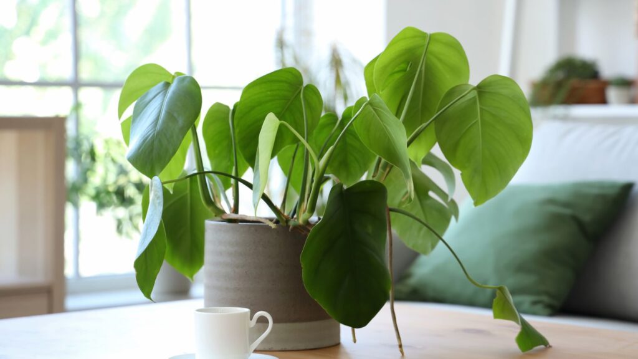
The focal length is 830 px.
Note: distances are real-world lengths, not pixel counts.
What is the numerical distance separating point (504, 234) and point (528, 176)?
0.30m

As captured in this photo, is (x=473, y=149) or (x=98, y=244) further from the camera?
(x=98, y=244)

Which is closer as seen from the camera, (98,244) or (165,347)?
(165,347)

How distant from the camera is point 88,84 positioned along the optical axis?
3.09 m

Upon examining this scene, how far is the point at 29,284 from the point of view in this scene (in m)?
2.21

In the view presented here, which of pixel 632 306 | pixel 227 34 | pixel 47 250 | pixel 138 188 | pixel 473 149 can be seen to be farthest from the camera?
pixel 227 34

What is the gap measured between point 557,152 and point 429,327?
3.38 feet

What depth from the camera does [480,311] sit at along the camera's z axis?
1876 mm

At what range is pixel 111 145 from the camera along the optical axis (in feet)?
9.84

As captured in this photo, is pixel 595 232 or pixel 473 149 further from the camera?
pixel 595 232

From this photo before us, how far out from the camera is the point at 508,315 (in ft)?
3.41

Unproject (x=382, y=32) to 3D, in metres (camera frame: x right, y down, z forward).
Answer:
(0.28, -0.63, 3.60)

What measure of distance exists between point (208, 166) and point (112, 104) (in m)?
0.52

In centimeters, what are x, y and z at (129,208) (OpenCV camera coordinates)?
(-69, 10, 301)

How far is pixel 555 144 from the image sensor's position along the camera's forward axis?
2172 millimetres

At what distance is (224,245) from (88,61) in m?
2.27

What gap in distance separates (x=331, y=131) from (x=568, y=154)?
46.0 inches

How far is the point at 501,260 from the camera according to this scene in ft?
6.23

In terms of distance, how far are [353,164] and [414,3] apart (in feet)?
8.94

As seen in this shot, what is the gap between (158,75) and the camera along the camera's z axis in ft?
3.63

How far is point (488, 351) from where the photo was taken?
1.09 m

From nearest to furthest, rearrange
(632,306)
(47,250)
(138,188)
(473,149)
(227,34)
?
(473,149), (632,306), (47,250), (138,188), (227,34)

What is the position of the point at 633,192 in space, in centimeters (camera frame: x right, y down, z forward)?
(73, 3, 193)
